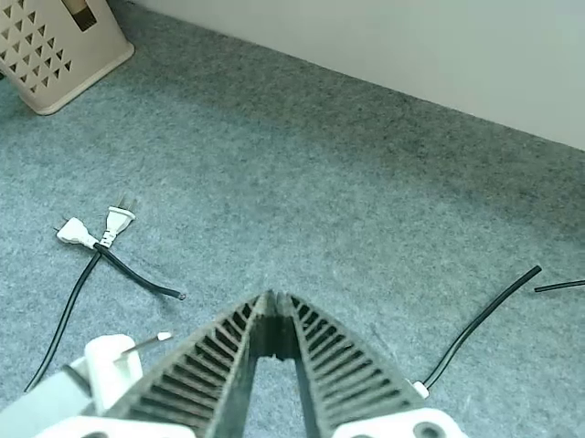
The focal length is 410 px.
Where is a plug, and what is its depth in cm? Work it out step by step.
Position in the image: (74, 232)
Edge pixels: (65, 225), (87, 247)
Span in pixels = sqrt((87 - 65)^2 + (247 - 225)^2) = 31 px
Real span ≈ 3.0 cm
Distance from the camera = focal length * real span / span in pixels = 410 * 3.0 / 31 = 39.7 cm
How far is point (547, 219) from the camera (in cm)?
36.1
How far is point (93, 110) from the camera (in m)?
0.478
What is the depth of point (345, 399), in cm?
8.2
